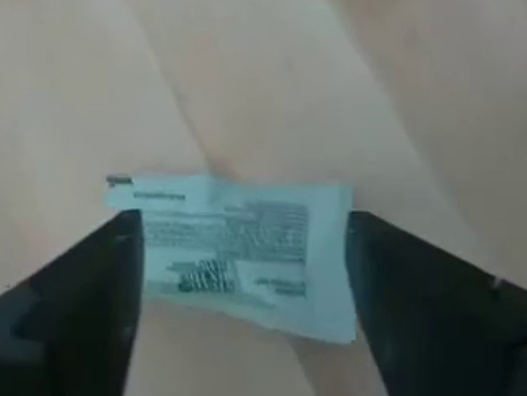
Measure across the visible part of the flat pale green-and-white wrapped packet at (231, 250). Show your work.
Real size ≈ 2.8 cm
Edge pixels: (226, 312), (237, 183)
Size in the image = √((237 - 226)² + (312 - 183)²) = 129 px
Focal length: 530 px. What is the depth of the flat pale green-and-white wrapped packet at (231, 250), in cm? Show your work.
Distance = focal length × real size / size in the image = 530 × 2.8 / 129 = 11.5 cm
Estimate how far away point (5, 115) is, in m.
0.144
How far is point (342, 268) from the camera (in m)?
0.109
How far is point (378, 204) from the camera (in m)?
0.120
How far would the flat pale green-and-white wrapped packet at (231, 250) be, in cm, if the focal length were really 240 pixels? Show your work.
Distance = focal length × real size / size in the image = 240 × 2.8 / 129 = 5.2 cm
